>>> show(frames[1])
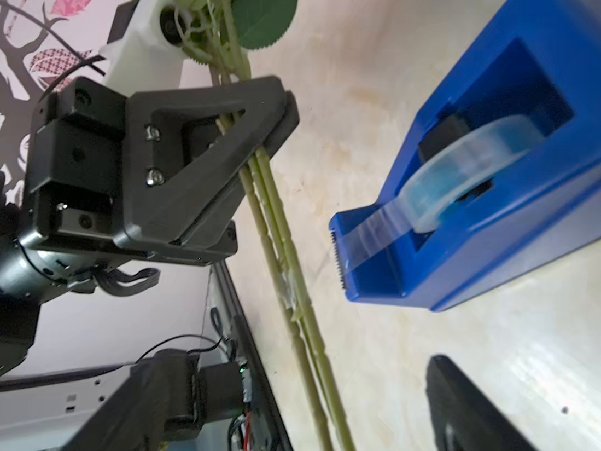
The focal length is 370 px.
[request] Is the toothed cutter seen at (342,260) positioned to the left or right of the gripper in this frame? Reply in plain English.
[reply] I'd say right.
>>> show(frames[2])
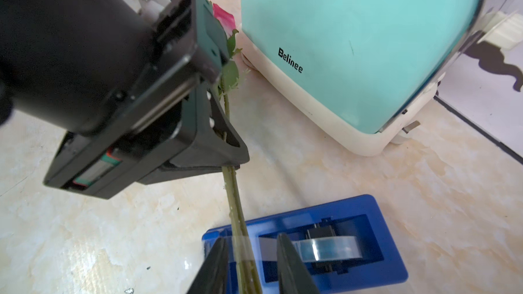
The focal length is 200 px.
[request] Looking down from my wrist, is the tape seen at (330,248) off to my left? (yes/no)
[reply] no
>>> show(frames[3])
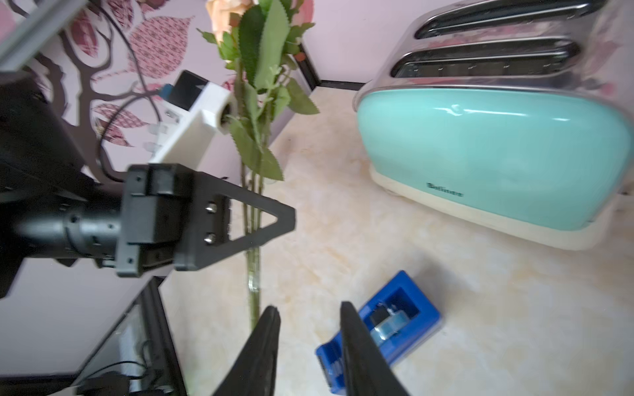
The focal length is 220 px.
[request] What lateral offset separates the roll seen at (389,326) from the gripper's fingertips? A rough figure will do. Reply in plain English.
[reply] Roughly 0.09 meters to the right.
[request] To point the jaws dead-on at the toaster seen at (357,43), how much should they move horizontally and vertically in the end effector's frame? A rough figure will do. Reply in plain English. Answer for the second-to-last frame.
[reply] Correction is 0.09 meters to the right and 0.08 meters up.
